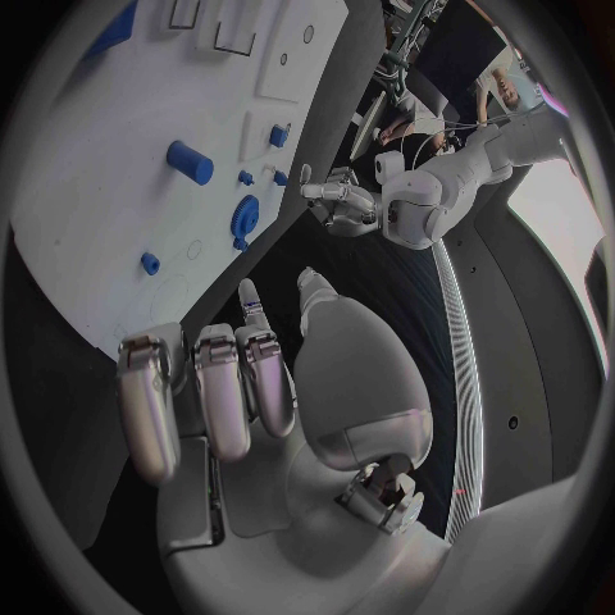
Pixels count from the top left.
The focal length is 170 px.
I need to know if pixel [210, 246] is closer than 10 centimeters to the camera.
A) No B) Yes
A) No

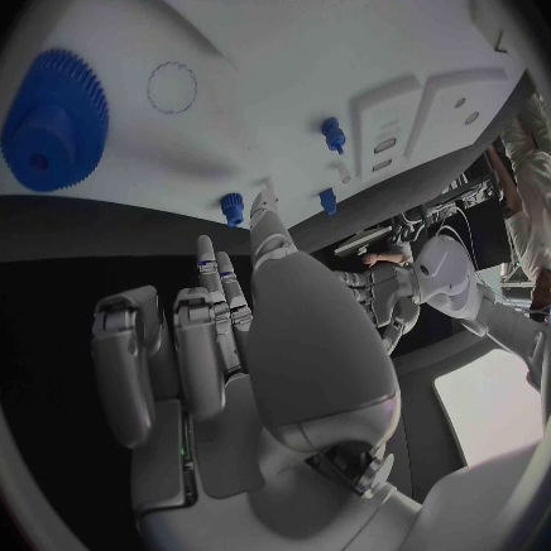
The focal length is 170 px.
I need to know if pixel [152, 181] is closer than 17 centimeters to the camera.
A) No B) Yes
B) Yes

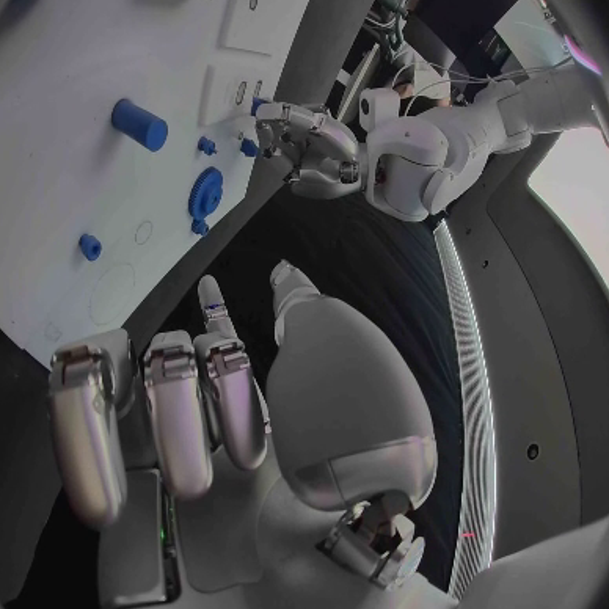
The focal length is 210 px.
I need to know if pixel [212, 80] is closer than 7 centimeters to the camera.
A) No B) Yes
A) No

